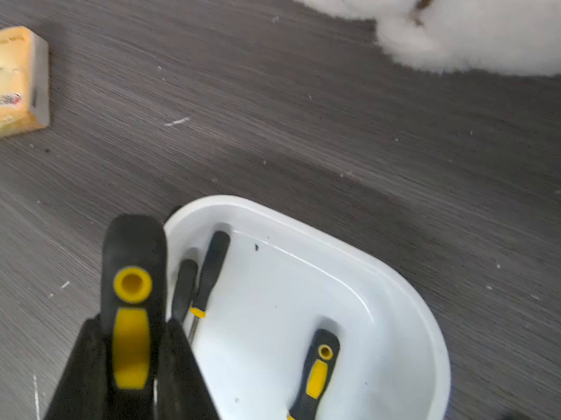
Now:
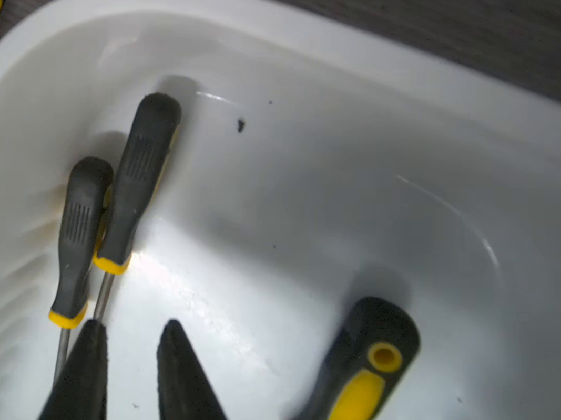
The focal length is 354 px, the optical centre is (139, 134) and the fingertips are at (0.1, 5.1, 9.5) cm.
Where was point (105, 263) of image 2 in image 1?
[195, 310]
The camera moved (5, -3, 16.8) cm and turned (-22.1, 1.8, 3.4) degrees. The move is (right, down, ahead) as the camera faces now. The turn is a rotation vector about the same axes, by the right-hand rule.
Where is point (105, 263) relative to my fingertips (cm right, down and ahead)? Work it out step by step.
In image 1: (195, 310)
Lens distortion: small, but non-square pixels can throw off triangulation
Depth ≈ 12.5 cm
Right of the camera ≈ -1.2 cm
Down from the camera ≈ 4.3 cm
Offset = (right, down, depth) - fingertips = (-1.2, 4.3, 12.5) - (0.1, 5.1, 9.5) = (-1.3, -0.8, 3.0) cm
Between the fingers? no
